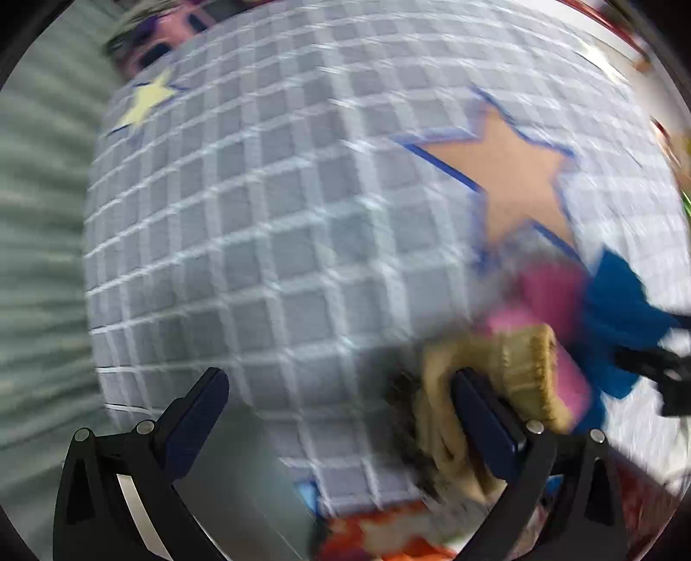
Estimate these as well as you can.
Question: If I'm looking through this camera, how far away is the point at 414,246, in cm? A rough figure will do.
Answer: 16 centimetres.

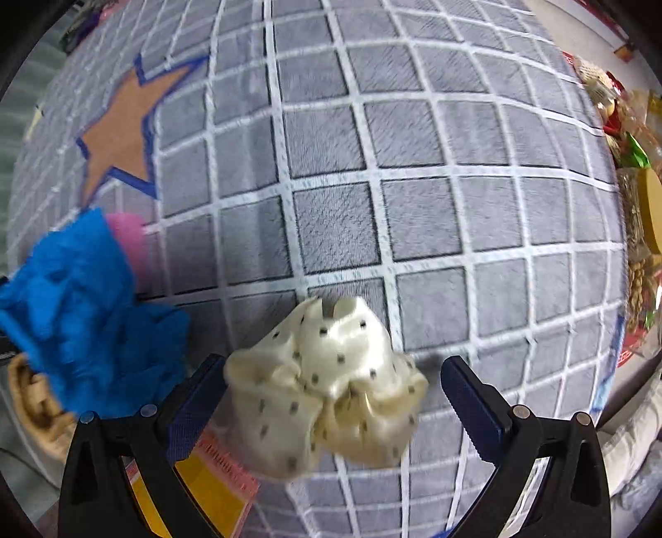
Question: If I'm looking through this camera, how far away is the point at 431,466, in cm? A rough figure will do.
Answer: 12 centimetres.

